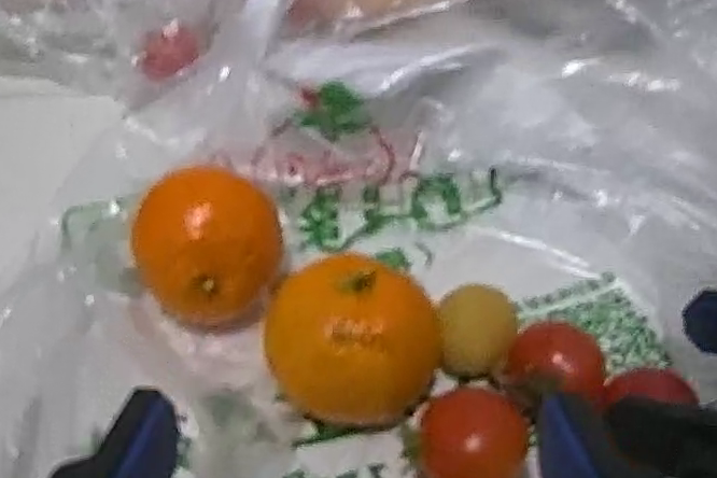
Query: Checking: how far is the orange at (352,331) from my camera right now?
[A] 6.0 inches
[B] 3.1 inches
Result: A
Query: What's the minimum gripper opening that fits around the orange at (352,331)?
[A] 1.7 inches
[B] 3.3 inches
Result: A
